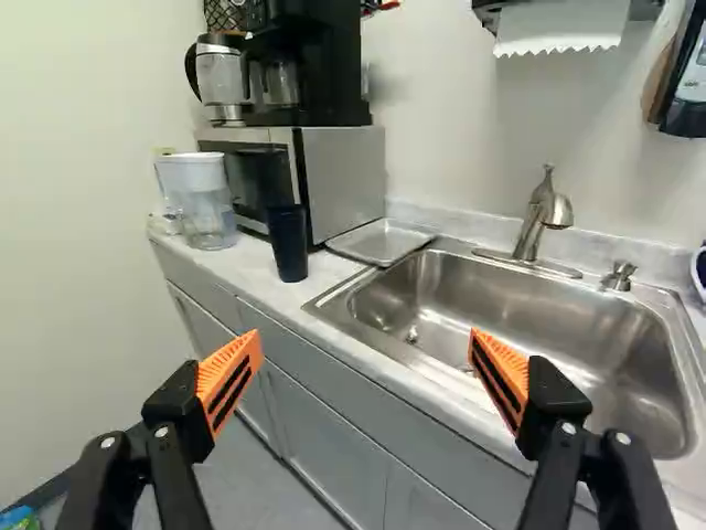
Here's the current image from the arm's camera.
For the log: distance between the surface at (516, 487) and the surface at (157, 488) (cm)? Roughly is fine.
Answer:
40 cm
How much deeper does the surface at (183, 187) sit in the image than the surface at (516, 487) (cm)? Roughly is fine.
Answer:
36 cm
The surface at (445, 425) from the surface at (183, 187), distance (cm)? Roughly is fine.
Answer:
80 cm
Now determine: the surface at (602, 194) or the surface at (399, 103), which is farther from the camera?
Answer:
the surface at (399, 103)
